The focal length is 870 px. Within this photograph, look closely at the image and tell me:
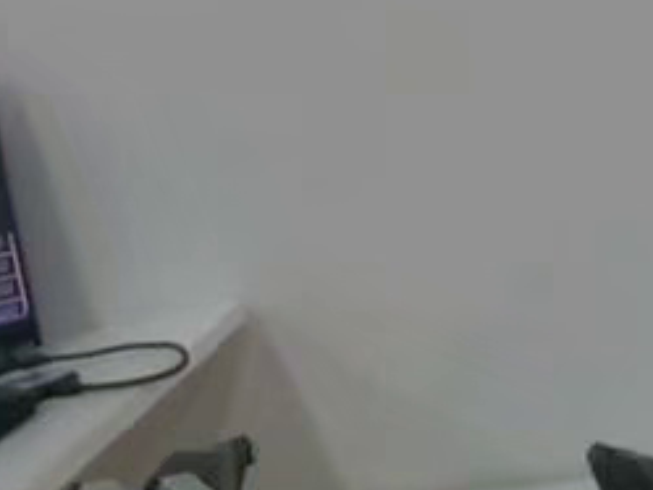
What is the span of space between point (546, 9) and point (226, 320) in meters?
0.351

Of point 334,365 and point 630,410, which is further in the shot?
point 334,365

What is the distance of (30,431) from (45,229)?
0.280 metres

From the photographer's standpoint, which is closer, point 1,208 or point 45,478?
point 45,478

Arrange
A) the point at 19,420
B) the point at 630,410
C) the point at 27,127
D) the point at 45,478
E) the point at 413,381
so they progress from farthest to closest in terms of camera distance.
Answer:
1. the point at 27,127
2. the point at 413,381
3. the point at 630,410
4. the point at 19,420
5. the point at 45,478

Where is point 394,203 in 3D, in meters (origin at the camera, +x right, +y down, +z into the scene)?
(0.056, -0.034, 0.695)

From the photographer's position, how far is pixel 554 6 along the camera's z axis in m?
0.630

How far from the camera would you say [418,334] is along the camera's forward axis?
0.712m

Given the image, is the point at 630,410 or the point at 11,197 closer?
the point at 630,410

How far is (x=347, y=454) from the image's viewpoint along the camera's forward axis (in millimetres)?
752

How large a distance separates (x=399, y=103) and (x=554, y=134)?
0.403 ft

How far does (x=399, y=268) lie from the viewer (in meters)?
0.705

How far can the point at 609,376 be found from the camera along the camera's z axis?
67.3 centimetres

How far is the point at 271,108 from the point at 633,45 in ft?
0.940

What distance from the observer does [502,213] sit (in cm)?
67.2

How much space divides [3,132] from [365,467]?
43.3cm

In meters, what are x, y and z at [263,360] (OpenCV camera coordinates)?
(-0.053, 0.100, 0.756)

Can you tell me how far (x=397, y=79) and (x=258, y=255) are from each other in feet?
0.621

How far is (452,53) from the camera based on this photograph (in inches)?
25.91

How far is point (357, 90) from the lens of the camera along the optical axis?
0.685 m

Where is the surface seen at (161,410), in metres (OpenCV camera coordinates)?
(-0.148, 0.149, 0.794)

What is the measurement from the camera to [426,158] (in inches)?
26.79

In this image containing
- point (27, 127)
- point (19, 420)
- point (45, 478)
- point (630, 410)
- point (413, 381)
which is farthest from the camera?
point (27, 127)
